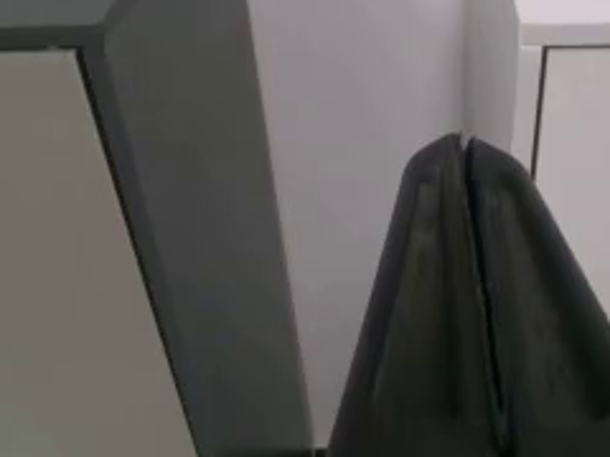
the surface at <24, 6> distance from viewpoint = 13 in
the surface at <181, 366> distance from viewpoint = 17 in
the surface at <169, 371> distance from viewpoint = 17 in
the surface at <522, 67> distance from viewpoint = 12 in
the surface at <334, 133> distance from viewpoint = 25 in
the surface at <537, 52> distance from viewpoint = 12 in
